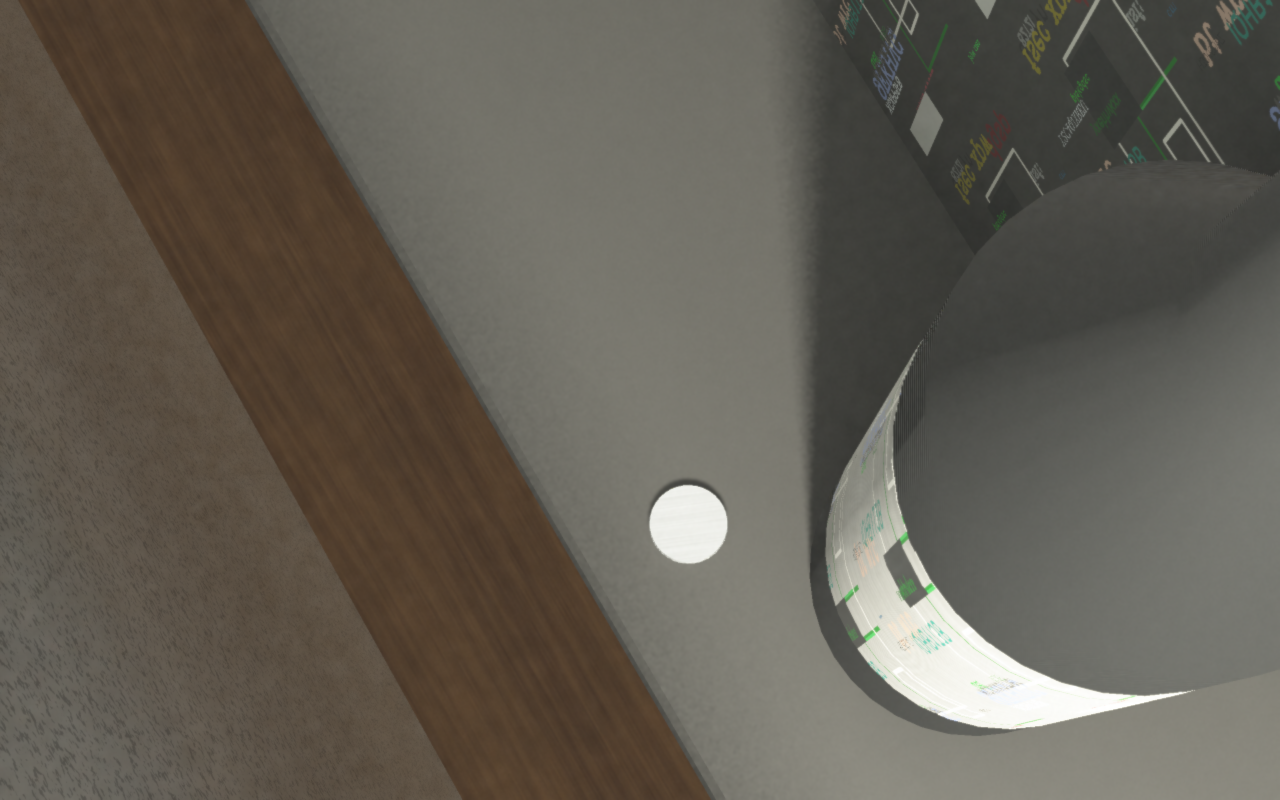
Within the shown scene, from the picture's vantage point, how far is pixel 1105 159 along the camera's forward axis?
1.200 ft

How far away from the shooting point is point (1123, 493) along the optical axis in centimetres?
23.8

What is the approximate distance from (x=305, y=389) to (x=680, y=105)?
2.439 feet

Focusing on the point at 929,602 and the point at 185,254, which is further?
the point at 185,254

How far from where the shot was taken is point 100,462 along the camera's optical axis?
0.558 m

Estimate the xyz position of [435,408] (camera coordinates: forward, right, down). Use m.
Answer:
(1.183, -0.127, 0.005)

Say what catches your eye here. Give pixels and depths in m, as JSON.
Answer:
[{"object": "coin", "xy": [688, 524], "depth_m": 0.453}]

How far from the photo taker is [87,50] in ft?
4.048

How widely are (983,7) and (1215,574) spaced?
0.174 metres

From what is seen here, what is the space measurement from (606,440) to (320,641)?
1.434 feet

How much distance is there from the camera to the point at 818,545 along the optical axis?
1.424 ft

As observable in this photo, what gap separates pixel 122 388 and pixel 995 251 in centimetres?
48.5

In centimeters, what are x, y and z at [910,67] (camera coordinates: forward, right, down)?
(44.2, 6.3, -7.7)

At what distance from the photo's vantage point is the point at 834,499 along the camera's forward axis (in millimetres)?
410

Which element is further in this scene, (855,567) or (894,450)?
(855,567)

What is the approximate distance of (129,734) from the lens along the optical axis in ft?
1.325

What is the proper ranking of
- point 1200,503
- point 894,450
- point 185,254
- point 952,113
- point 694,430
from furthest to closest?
point 185,254
point 694,430
point 952,113
point 894,450
point 1200,503

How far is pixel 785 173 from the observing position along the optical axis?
47.5cm
